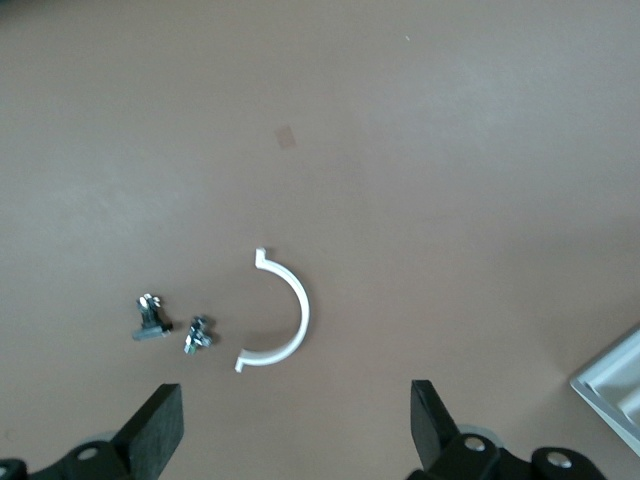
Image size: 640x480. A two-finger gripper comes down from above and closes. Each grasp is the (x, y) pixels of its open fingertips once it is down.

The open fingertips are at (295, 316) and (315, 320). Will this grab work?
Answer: Yes

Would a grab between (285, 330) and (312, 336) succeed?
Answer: Yes

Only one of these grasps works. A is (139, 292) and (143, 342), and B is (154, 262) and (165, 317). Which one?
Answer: A

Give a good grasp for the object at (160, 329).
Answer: [[136, 314], [175, 321]]

